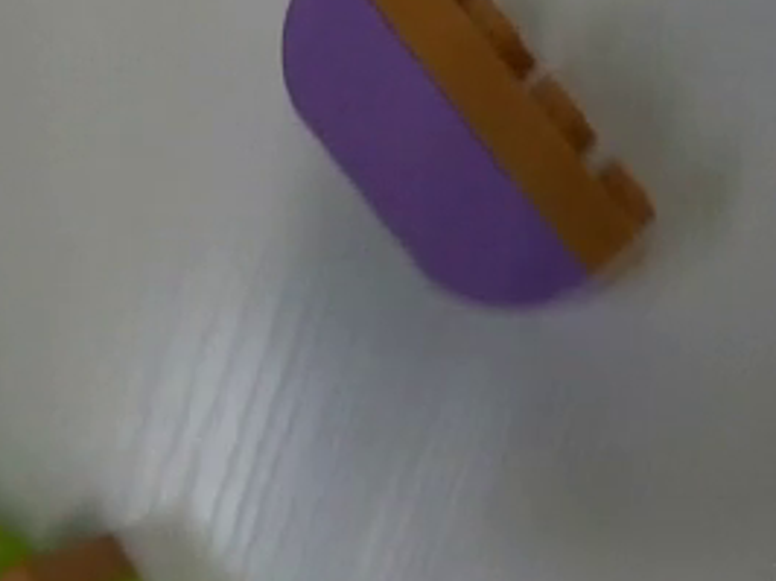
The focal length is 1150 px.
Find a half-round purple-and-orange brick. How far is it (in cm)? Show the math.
Position in the image: (453, 115)
Endpoints: (360, 192), (532, 55)
Apparent span = sqrt((532 - 360)^2 + (192 - 55)^2) = 220 px
True span: about 3.4 cm
Distance = focal length * true span / apparent span = 1150 * 3.4 / 220 = 17.8 cm
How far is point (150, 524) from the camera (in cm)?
21.6
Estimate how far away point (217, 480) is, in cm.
21.3
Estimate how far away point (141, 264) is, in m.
0.211
